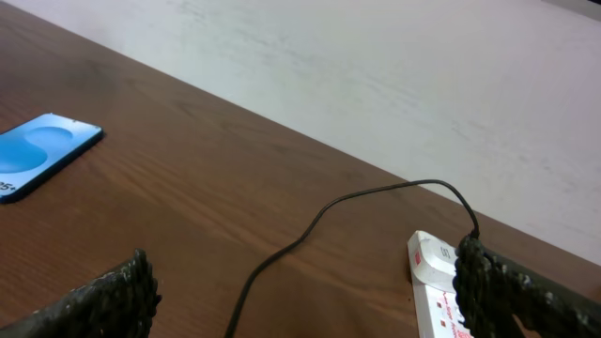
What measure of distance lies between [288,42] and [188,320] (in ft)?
1.609

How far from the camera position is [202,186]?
1.256 feet

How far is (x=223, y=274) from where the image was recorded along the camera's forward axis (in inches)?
11.25

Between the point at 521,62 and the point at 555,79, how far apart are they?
61 mm

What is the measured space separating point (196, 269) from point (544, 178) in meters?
0.619

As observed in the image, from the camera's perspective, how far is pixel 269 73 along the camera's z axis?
0.602m

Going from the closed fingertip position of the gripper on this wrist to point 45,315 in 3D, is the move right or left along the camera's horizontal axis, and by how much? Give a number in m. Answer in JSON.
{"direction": "left", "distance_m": 0.053}

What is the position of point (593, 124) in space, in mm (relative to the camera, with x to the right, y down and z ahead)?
(494, -72, 504)

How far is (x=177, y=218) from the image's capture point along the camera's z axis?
325mm

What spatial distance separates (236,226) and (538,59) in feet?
1.760

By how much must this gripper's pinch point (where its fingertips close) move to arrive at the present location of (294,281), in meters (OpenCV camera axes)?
(-0.003, 0.079, 0.211)

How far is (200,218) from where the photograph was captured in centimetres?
33.6

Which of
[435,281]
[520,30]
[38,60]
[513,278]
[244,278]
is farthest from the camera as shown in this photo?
[38,60]

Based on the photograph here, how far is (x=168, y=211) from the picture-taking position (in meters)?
0.329

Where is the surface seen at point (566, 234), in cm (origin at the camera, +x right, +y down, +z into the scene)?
(52.4, 13.0, 58.8)

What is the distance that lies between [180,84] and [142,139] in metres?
0.253

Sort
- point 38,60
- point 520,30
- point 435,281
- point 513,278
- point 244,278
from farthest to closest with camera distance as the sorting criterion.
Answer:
point 38,60 → point 520,30 → point 435,281 → point 244,278 → point 513,278

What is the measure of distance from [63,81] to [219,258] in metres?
0.422

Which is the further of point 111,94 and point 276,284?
point 111,94

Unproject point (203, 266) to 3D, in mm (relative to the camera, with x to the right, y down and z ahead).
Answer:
(-89, 93, 286)

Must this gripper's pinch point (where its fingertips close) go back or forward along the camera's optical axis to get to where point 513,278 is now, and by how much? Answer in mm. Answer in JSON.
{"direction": "back", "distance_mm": 25}

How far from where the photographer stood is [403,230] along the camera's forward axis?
0.449 metres

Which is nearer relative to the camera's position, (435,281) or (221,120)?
(435,281)

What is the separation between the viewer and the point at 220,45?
603 millimetres

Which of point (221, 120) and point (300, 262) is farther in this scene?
point (221, 120)

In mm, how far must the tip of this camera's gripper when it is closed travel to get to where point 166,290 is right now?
206

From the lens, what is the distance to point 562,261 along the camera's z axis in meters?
0.527
